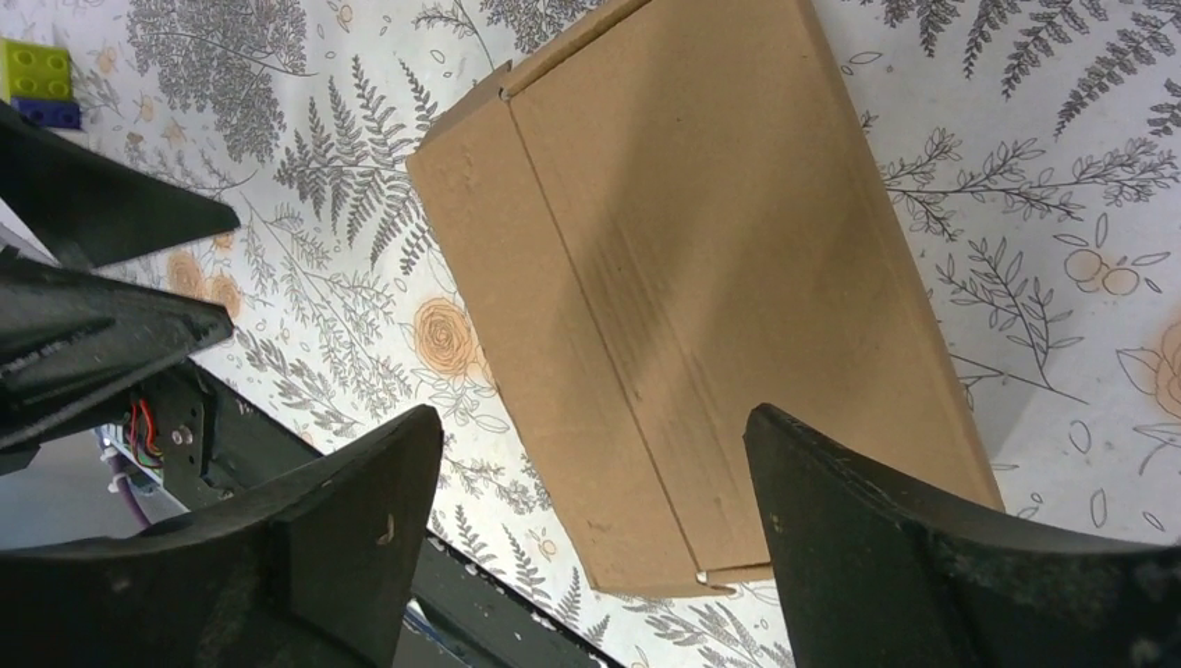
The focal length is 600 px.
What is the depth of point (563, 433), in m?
0.22
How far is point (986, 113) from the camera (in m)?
0.18
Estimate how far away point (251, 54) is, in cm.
31.6
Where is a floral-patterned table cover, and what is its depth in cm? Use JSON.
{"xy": [268, 100], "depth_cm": 31.8}
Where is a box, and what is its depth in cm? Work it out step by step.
Pixel: (645, 174)
Endpoints: (496, 376), (895, 218)
Apparent size = √((895 − 496)² + (376 − 218)²) = 429 px
Real size ≈ 14.0 cm
Distance from the camera = focal length × real size / apparent size = 600 × 14.0 / 429 = 19.6 cm
